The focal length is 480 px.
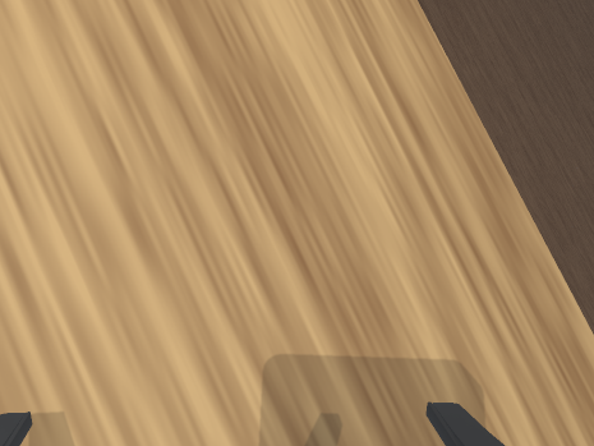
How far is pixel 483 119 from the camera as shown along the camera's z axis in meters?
1.561

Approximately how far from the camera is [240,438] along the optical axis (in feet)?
0.483

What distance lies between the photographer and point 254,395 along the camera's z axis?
6.03 inches

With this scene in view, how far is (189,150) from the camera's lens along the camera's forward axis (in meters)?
0.168

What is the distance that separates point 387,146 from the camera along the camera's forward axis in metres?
0.206

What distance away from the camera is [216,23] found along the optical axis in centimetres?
18.8

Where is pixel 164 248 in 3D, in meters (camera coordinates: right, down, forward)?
(-0.044, 0.008, 0.154)

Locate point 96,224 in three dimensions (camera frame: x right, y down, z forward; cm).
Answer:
(-6.4, 0.0, 14.7)

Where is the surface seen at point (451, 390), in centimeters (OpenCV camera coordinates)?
(5.7, 6.3, 18.6)

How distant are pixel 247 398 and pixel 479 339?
0.100m

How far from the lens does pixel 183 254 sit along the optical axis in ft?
0.512

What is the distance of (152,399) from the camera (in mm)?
139

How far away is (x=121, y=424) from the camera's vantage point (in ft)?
0.438
